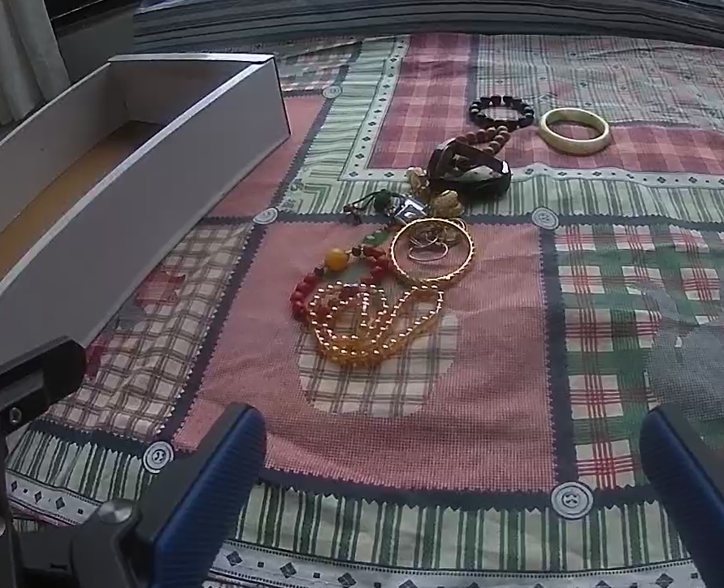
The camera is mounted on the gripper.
[INFO] farther from viewpoint pixel (99,501) vs pixel (606,64): Pixel (606,64)
[INFO] estimated depth of pixel (340,40): 70.8cm
[INFO] farther object (pixel (679,66) | pixel (629,570)): Pixel (679,66)
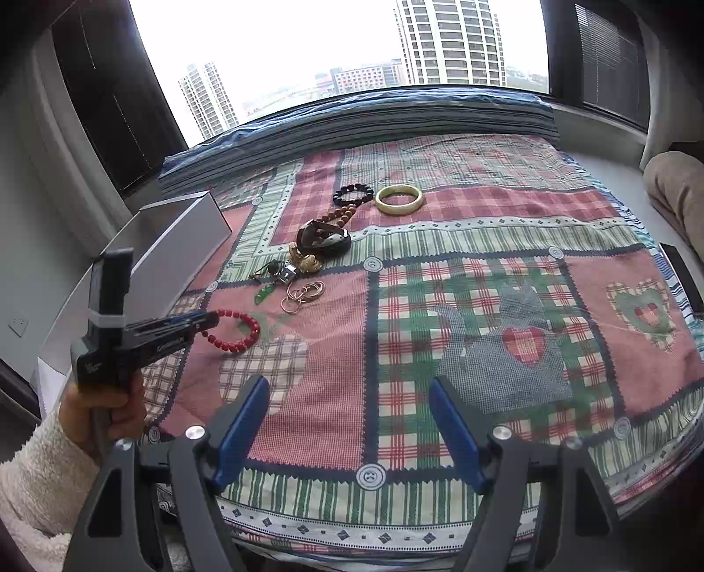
[INFO] farther from viewpoint pixel (239,513) vs pixel (507,97): Pixel (507,97)
[INFO] estimated depth of pixel (174,244): 36.0cm
[INFO] farther object (pixel (481,267) | pixel (543,181)): Pixel (543,181)
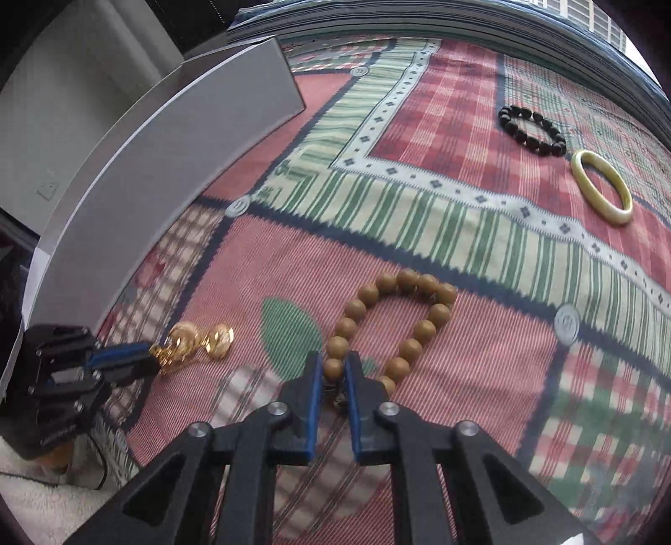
[INFO] estimated depth of pixel (231,309): 16.3cm
[INFO] farther object (pixel (155,196) | pixel (522,191)): Pixel (155,196)
